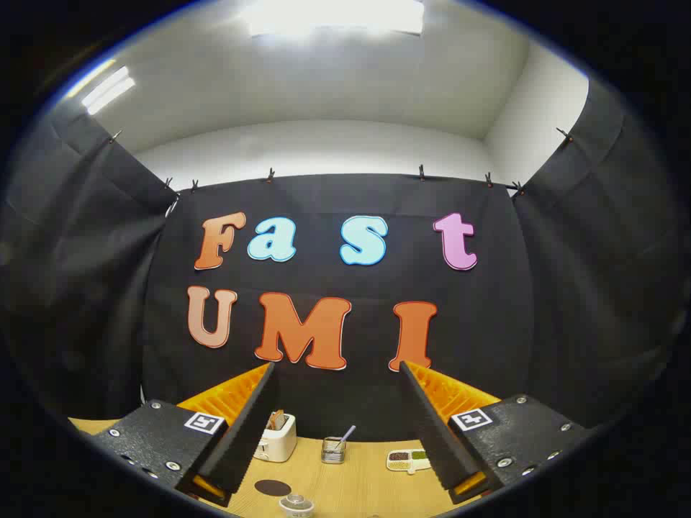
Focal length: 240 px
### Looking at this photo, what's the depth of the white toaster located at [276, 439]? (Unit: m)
0.446

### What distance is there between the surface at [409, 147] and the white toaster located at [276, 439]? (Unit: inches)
89.2

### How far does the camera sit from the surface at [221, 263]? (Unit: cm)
94.0

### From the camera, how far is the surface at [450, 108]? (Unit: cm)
157.8

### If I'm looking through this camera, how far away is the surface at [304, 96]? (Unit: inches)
64.7

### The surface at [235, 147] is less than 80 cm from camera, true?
no

